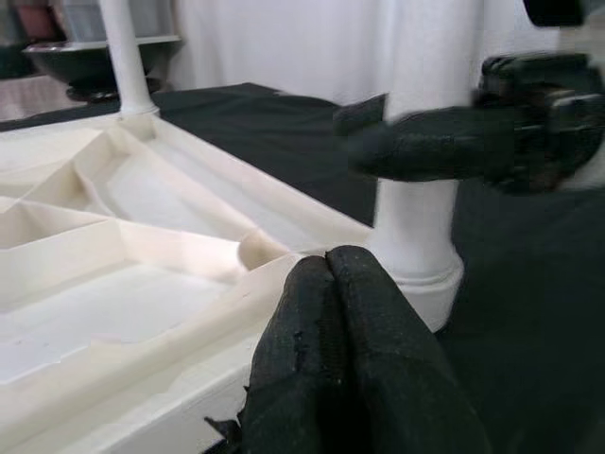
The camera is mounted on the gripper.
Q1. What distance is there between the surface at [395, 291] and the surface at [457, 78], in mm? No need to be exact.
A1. About 128 mm

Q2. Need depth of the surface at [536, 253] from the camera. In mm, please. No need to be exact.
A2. About 302 mm

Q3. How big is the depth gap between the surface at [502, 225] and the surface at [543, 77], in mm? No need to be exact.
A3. About 170 mm

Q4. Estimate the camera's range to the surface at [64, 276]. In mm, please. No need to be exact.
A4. About 265 mm

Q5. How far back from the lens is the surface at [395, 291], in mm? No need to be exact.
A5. About 75 mm

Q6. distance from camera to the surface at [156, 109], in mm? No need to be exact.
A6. About 631 mm

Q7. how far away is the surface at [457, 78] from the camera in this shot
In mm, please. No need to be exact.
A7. About 165 mm

